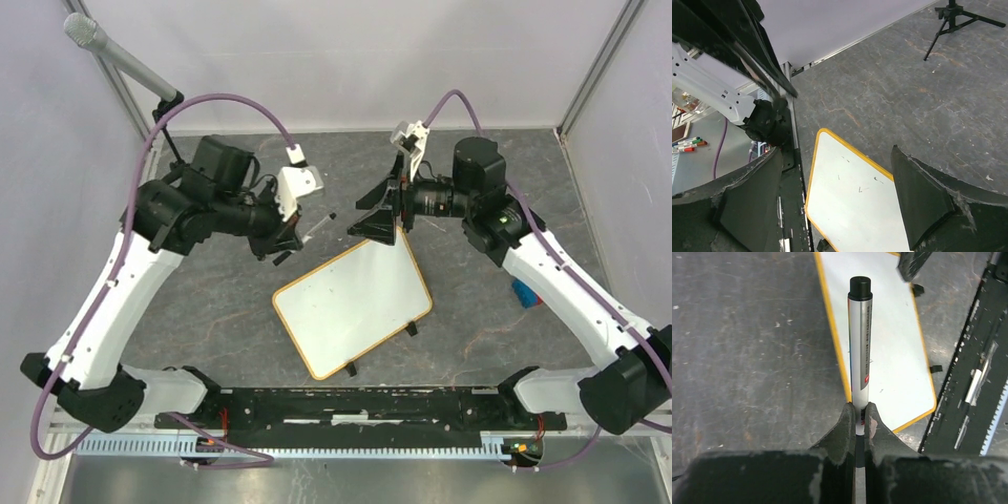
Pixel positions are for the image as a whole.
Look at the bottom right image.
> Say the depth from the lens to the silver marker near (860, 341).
10.6 cm
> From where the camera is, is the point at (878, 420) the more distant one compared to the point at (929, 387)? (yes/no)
no
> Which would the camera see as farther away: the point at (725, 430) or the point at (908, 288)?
the point at (725, 430)
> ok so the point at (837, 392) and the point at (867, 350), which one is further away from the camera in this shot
the point at (837, 392)
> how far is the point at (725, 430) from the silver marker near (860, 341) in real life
45.7 cm
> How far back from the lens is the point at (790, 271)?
46.0 cm
